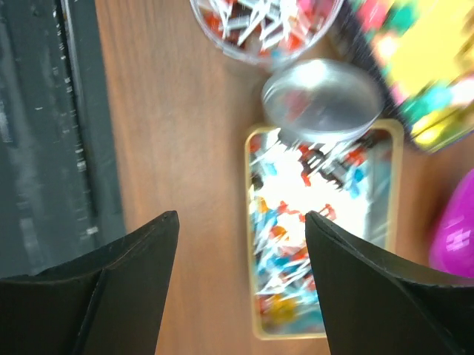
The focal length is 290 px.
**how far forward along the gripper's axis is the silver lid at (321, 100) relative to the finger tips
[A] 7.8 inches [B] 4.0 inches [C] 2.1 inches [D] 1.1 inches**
[B]

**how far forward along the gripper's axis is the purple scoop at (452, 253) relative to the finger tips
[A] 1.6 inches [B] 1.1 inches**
[A]

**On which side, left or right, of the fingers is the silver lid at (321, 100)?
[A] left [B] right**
[B]

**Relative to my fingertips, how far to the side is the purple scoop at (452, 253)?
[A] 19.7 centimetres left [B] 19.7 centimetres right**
[B]

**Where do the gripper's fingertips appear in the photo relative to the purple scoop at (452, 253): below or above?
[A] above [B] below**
[A]

